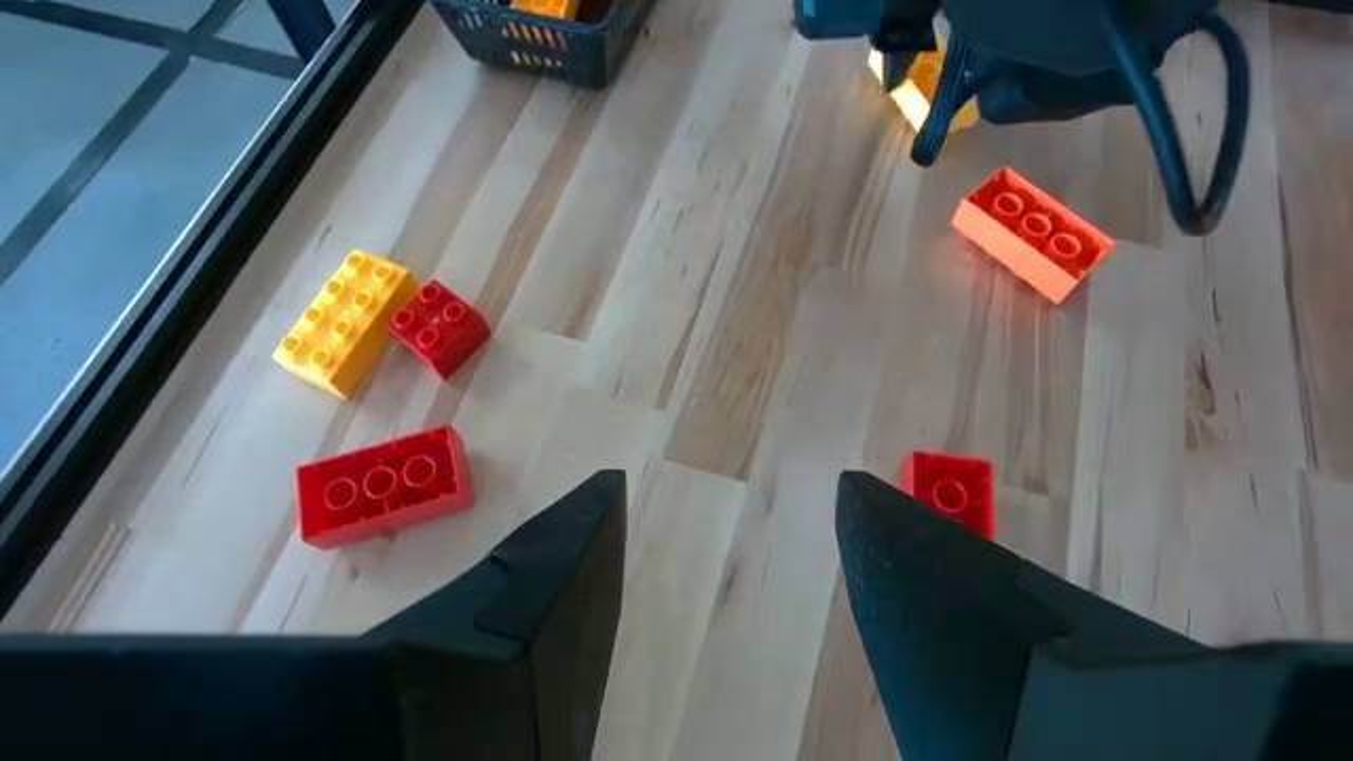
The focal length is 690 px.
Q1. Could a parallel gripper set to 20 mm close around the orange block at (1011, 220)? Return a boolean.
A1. False

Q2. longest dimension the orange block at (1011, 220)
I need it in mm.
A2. 64 mm.

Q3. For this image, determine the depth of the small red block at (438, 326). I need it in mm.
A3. 311 mm.

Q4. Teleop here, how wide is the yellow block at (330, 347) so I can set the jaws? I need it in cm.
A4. 3.7 cm.

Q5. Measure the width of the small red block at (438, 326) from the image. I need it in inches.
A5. 1.5 in.

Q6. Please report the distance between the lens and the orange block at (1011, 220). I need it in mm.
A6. 326 mm.

